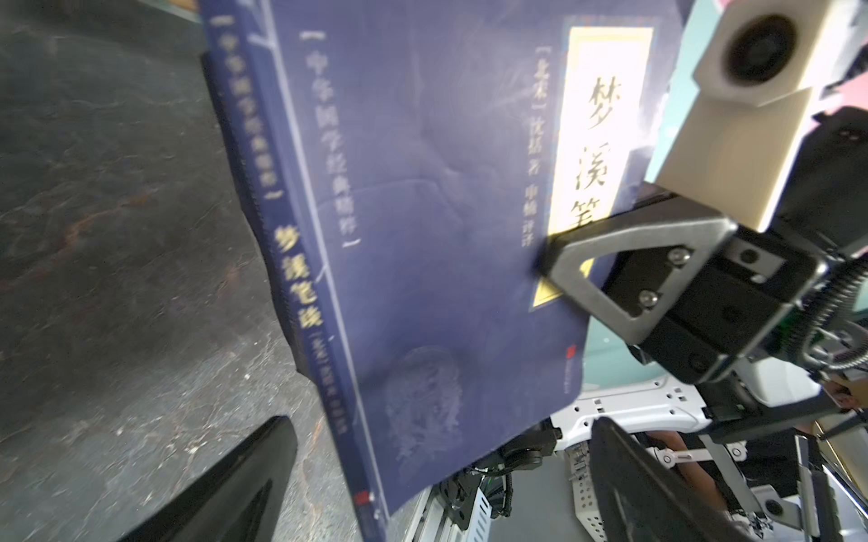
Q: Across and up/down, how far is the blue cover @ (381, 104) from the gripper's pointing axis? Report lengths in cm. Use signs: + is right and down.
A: [-1.2, -8.7]
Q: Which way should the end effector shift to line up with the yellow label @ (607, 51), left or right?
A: right
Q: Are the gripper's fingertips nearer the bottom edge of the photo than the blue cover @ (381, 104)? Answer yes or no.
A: yes
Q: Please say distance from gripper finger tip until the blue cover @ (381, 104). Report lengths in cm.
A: 8.9
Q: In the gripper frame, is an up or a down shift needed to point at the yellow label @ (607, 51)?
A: up
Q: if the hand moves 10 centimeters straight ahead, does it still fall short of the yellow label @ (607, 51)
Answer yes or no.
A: no
